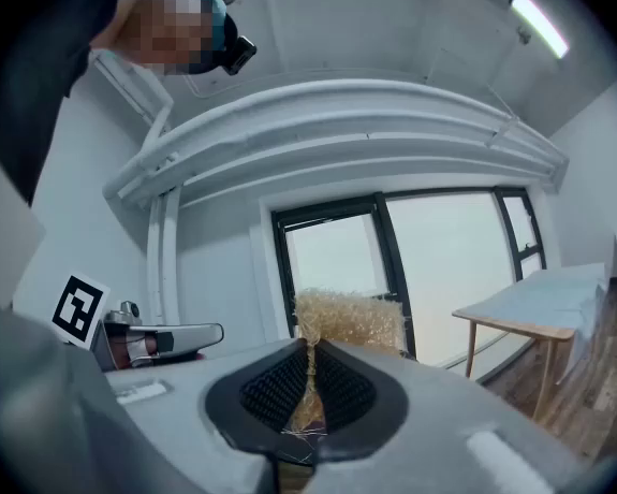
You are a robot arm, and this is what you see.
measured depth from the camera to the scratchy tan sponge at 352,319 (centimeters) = 9.6
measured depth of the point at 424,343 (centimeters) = 106.2
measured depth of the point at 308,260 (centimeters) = 136.5
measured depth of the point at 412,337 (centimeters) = 102.5
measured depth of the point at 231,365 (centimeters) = 6.1
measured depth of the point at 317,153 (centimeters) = 111.1
